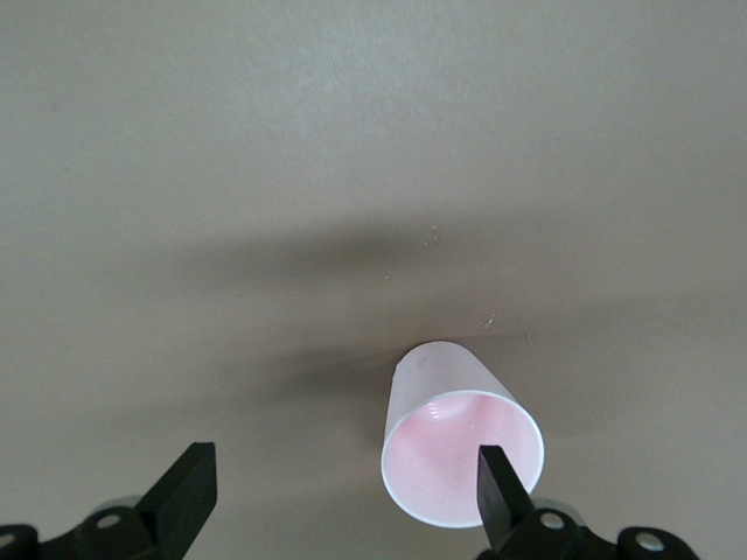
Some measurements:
[request] Distance the end effector must still advance to come level with the pink cup at pixel (449, 408)?
Options: 5.8 cm | 12.3 cm
[reply] 12.3 cm
[request] Lateral offset direction of the pink cup at pixel (449, 408) relative to the TCP: left or right?
Options: left | right
[reply] right
